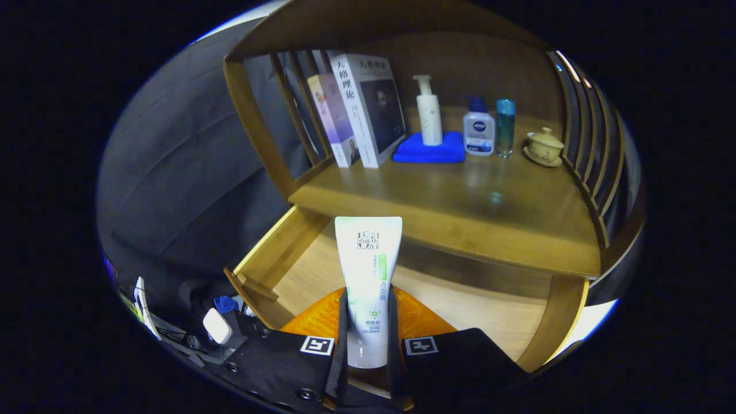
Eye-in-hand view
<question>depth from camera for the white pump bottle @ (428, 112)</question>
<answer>Roughly 11.6 inches from the viewpoint.</answer>
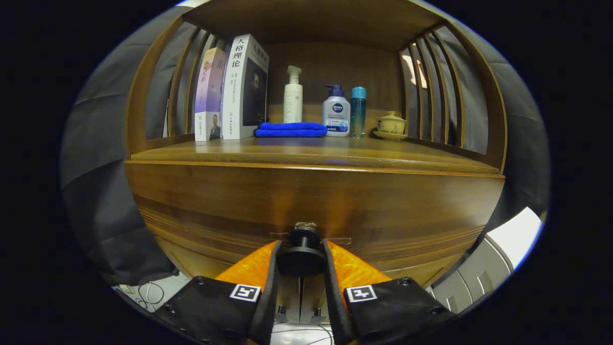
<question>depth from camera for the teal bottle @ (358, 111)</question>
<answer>Roughly 13.2 inches from the viewpoint.</answer>
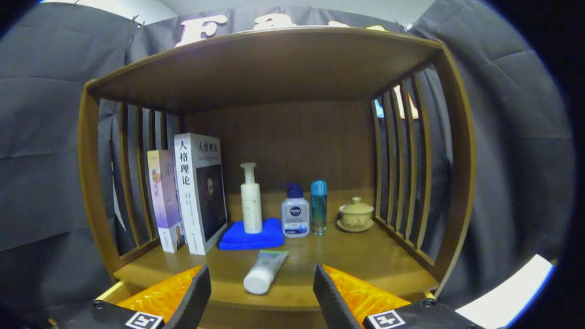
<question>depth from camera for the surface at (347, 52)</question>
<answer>Roughly 10.2 inches from the viewpoint.</answer>
